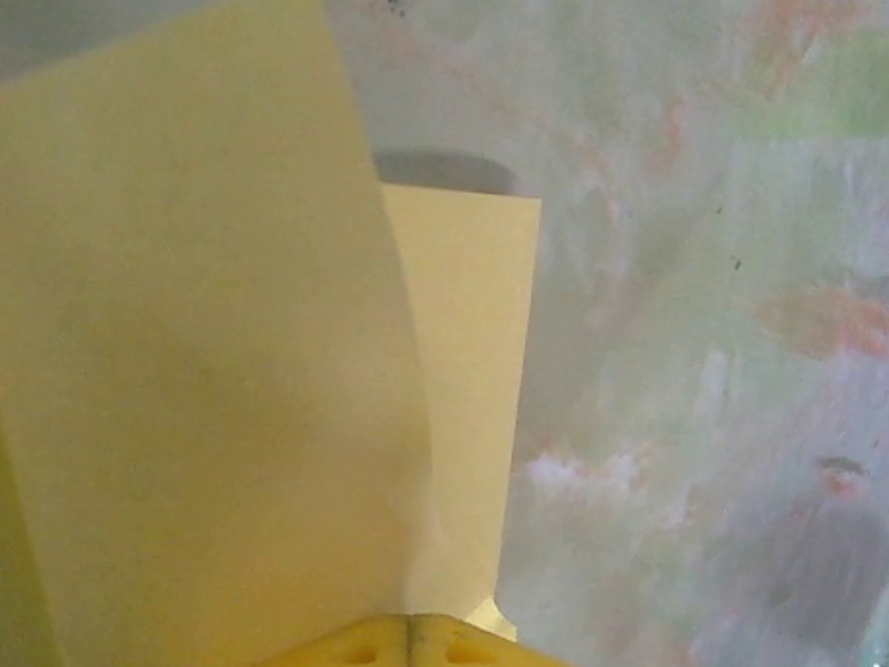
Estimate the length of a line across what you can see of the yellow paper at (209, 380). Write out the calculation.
True size ≈ 5.7 cm
Edges: (119, 45), (281, 648)
Size in the image = sqrt((281 - 119)^2 + (648 - 45)^2) = 624 px
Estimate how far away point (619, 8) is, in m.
0.11
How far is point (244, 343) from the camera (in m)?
0.07
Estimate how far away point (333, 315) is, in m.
0.07
